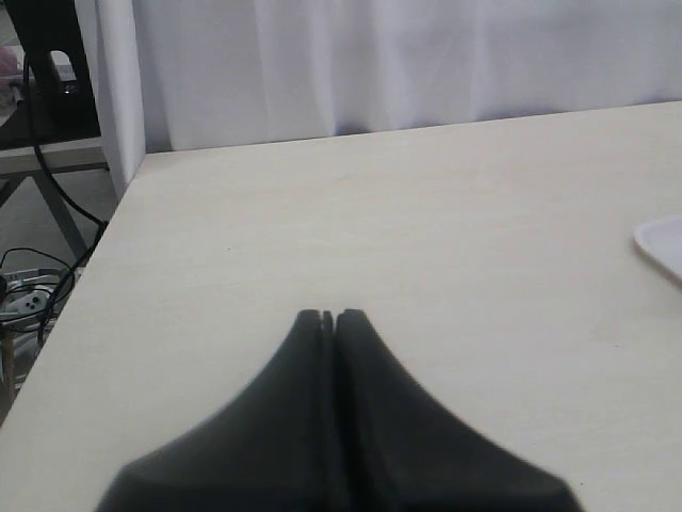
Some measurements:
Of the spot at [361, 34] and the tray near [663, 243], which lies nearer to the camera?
the tray near [663, 243]

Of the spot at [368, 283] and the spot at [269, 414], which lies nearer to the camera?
the spot at [269, 414]

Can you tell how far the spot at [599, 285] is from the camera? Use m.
approx. 0.395 m

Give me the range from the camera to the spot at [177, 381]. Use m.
approx. 0.360 m

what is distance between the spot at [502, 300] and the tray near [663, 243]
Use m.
approx. 0.145 m

